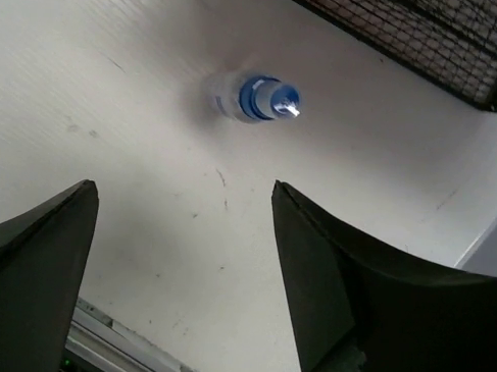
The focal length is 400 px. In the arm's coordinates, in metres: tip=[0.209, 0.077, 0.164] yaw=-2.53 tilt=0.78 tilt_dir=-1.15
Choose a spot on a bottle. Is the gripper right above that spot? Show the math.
Bottle: at (249, 96)
Going straight down, the gripper lands at: (155, 142)
Gap right in the picture ≈ 0.041 m
Gap up in the picture ≈ 0.035 m
Picture right, in the arm's axes = (cos(yaw), sin(yaw)) = (cos(-2.53), sin(-2.53)) = (-0.819, -0.574)
Picture up, in the arm's axes = (-sin(yaw), cos(yaw)) = (0.574, -0.819)
Move = gap right × picture right + gap up × picture up = 0.041 × (-0.819, -0.574) + 0.035 × (0.574, -0.819) = (-0.013, -0.052) m
New position = tip + move = (0.209, 0.077) + (-0.013, -0.052) = (0.196, 0.025) m
Length of the move = √((-0.013)² + (-0.052)²) = 0.054 m
Lined up (within 0.02 m)? 0.054 ≥ 0.02, so no
